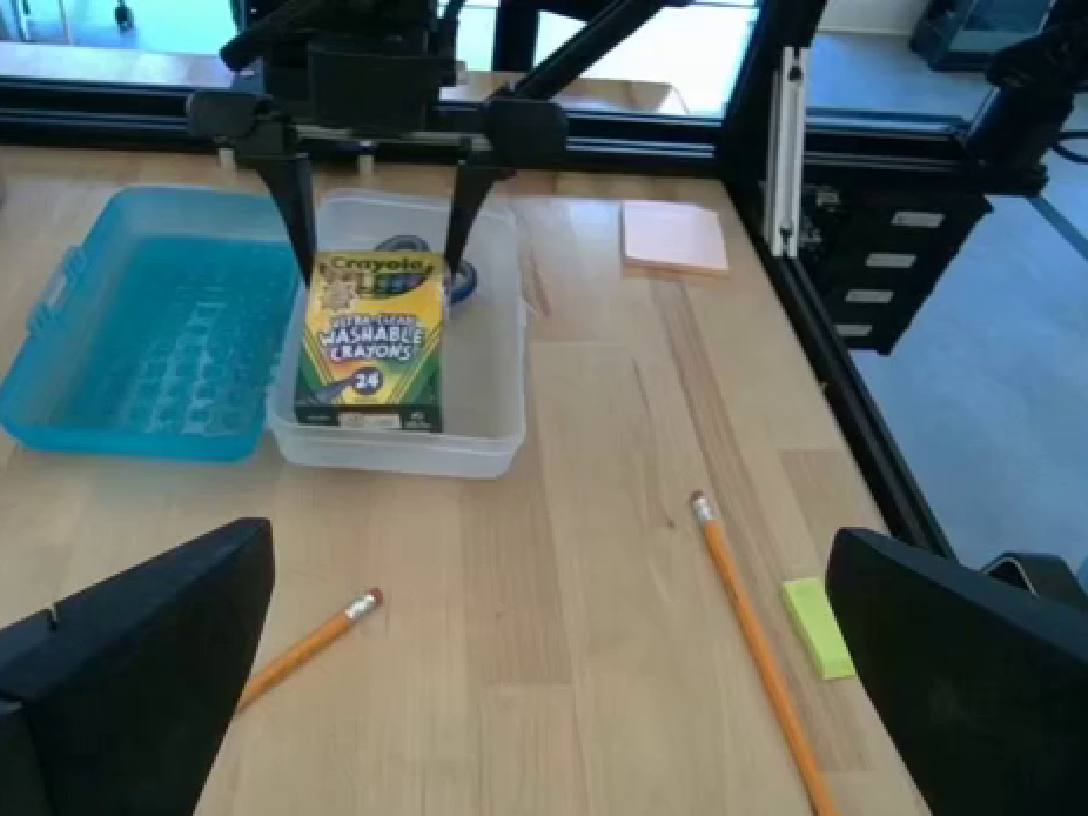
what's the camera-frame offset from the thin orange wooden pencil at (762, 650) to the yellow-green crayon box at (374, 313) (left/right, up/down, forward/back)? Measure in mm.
left: 186; up: 162; forward: 33

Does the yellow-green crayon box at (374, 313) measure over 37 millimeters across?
yes

